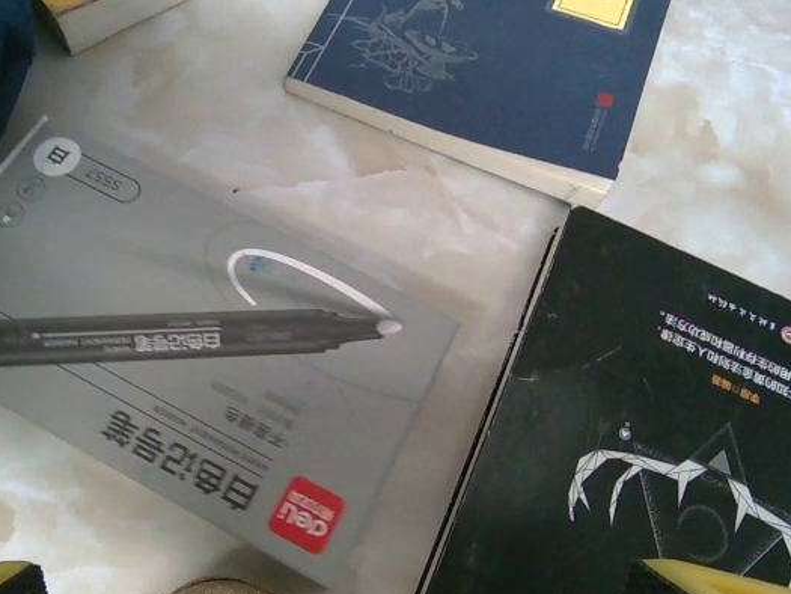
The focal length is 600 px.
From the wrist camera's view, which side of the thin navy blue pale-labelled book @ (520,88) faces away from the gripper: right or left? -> Right
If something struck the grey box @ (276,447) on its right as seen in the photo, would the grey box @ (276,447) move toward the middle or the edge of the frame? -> The edge
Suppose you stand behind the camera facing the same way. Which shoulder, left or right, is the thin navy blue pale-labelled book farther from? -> Left
